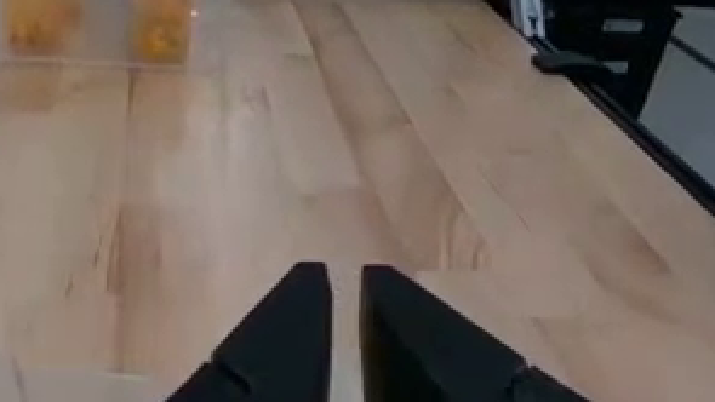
<question>Who's farther from the camera here, the surface at (296, 124) or the surface at (202, 240)?</question>
<answer>the surface at (296, 124)</answer>
<question>Which of these is closer to the viewer: the surface at (396, 136) or the surface at (713, 301)?</question>
<answer>the surface at (713, 301)</answer>
<question>In the actual world, the surface at (396, 136) is how far from the surface at (202, 240)?</question>
<answer>17.1 centimetres</answer>
<question>Depth estimate for the surface at (510, 98), please.</question>
<answer>58.7 centimetres</answer>
<question>Checking: how far is the surface at (86, 163) from my camera right now?</question>
<answer>43.2 centimetres</answer>
<question>What is the distance between the camera and the surface at (236, 168)?</question>
<answer>45.1 centimetres</answer>
<question>Could you tell me how far apart the surface at (236, 168) and the surface at (296, 124) really are?</question>
<answer>7.0 centimetres</answer>
